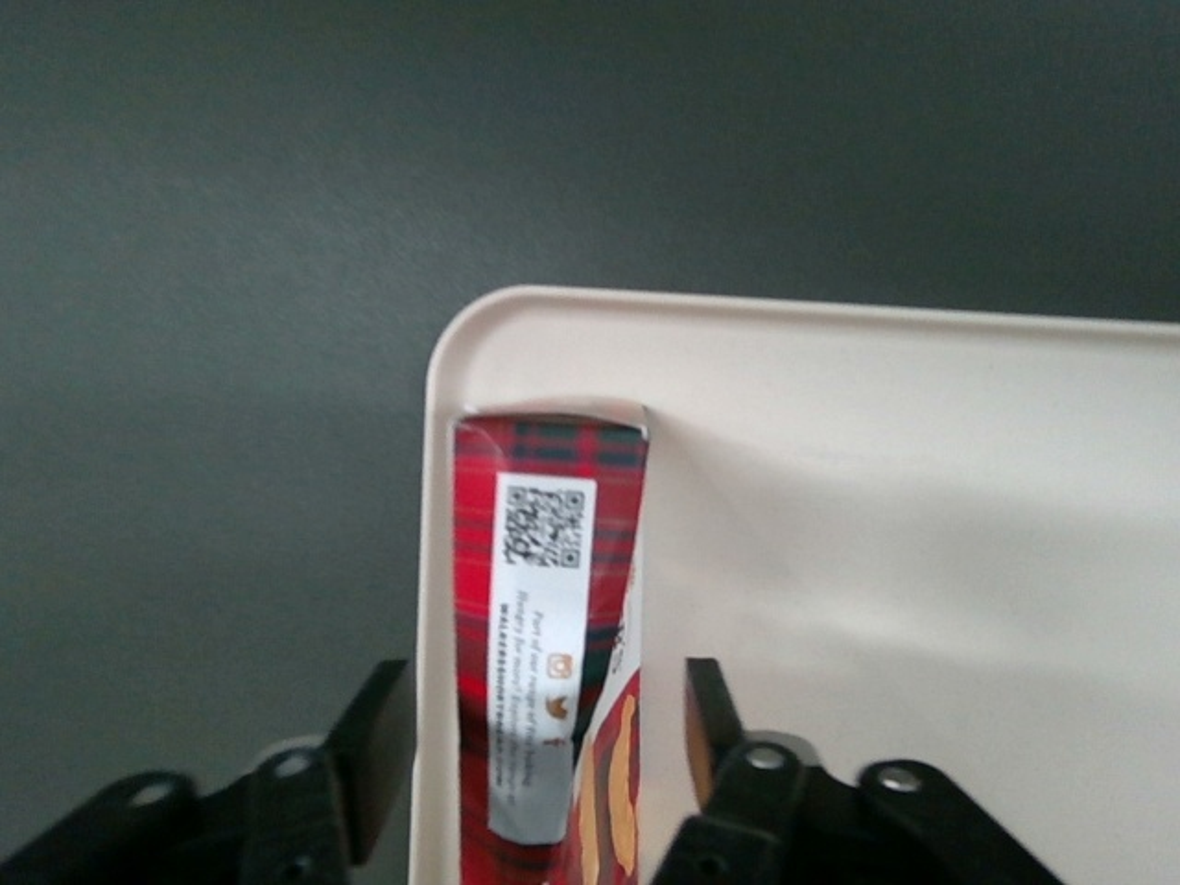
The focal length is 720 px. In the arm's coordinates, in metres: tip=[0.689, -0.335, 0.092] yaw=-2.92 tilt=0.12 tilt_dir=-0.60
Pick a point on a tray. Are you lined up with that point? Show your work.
Tray: at (911, 511)
Going straight down, the gripper lands at: (542, 681)
Error right in the image ≈ 0.111 m
Error up in the image ≈ 0.025 m
Image right, in the arm's axes = (cos(yaw), sin(yaw)) = (cos(-2.92), sin(-2.92)) = (-0.976, -0.220)
Image up, in the arm's axes = (-sin(yaw), cos(yaw)) = (0.220, -0.976)
Move = error right * image right + error up * image up = 0.111 * (-0.976, -0.220) + 0.025 * (0.220, -0.976) = (-0.103, -0.049) m
Goal = tip + move = (0.689, -0.335) + (-0.103, -0.049) = (0.586, -0.384) m
Length of the move = sqrt((-0.103)^2 + (-0.049)^2) = 0.114 m
Lined up (within 0.02 m)? 0.114 >= 0.02, so no
